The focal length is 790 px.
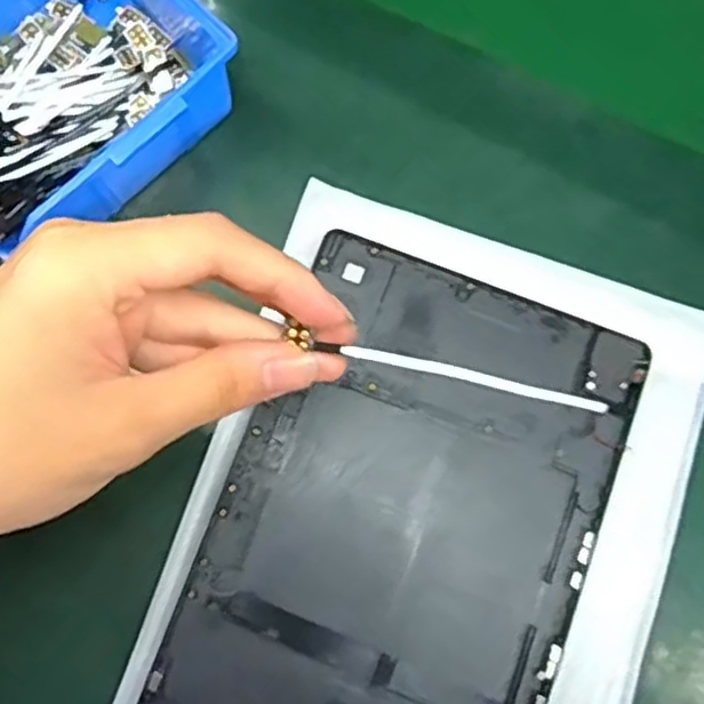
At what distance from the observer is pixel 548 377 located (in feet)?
1.207

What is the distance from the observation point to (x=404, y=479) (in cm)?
35.8

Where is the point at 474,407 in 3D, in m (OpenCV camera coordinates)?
(0.053, 0.024, 0.363)

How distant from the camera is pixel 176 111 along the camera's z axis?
30.8 centimetres

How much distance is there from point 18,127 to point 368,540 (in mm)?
244

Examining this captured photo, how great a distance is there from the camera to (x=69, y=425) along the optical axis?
0.208 meters

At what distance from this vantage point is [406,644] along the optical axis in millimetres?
347

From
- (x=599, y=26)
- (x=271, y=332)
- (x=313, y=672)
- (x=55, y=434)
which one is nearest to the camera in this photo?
(x=55, y=434)

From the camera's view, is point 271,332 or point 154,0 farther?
point 154,0

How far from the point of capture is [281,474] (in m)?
0.353

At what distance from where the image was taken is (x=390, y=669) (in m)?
0.345

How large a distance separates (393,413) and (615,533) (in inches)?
4.17

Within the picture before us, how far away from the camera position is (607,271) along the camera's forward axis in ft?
1.238

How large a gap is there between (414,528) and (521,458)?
0.057 metres

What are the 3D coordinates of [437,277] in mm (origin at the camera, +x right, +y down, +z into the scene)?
(38, -35, 371)

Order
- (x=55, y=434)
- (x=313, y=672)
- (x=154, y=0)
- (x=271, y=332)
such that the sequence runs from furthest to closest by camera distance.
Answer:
1. (x=154, y=0)
2. (x=313, y=672)
3. (x=271, y=332)
4. (x=55, y=434)

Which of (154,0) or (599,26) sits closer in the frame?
(154,0)

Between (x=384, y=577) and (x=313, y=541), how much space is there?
0.034m

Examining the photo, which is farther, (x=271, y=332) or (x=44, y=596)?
(x=44, y=596)

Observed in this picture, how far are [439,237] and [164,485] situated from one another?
17.2cm

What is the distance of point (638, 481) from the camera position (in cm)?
36.3

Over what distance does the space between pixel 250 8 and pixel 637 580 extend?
1.033ft

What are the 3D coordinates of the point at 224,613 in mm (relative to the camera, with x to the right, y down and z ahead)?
(-56, 112, 342)
